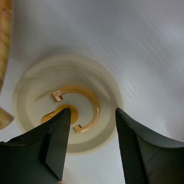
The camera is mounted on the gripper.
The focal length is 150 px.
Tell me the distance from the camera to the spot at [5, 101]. About 0.170 m.
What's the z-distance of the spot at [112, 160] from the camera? About 0.204 m.
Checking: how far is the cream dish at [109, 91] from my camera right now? About 0.156 m.
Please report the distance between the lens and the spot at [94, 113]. About 0.166 m.
